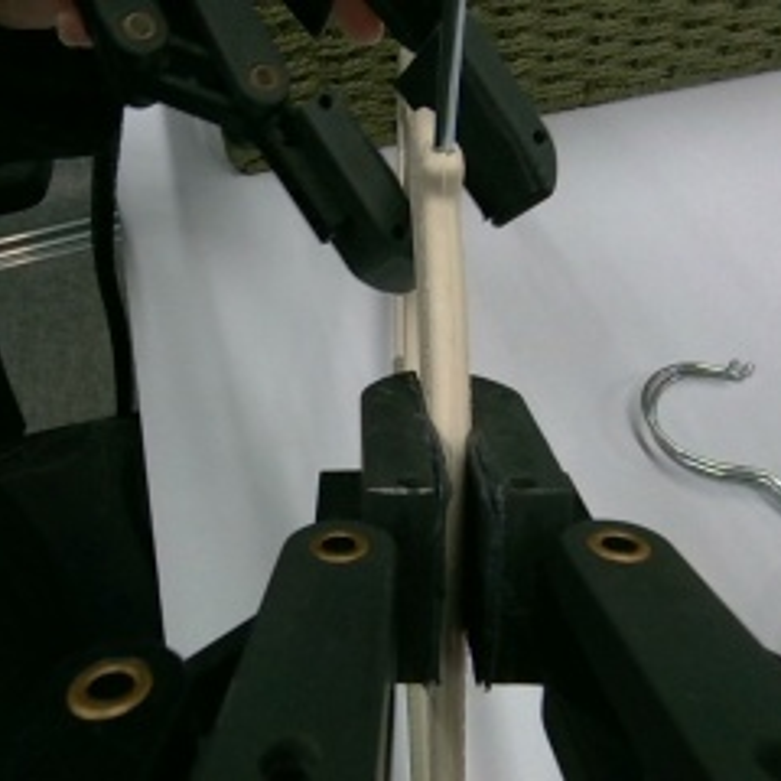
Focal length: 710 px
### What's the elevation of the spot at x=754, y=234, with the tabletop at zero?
0 mm

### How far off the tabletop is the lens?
208 mm

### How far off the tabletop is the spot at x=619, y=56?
26 mm

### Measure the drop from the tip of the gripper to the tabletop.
115 mm

